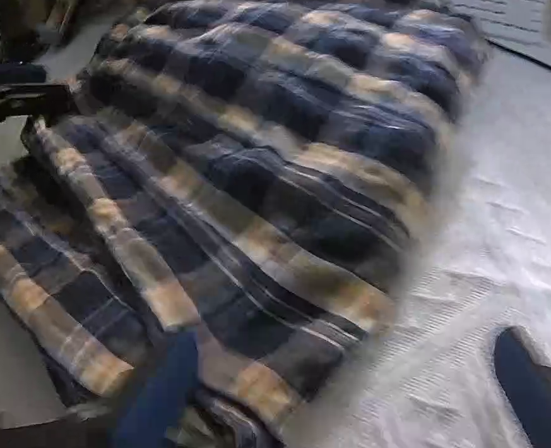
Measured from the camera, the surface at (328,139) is 15 cm away.
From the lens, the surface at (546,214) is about 14 cm away.
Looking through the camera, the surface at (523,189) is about 16 cm away.
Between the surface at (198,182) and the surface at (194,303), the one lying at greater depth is the surface at (198,182).
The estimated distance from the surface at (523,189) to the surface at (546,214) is 2 cm.
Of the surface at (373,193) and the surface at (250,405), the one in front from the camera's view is the surface at (250,405).
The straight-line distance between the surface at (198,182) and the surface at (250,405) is 9 cm.
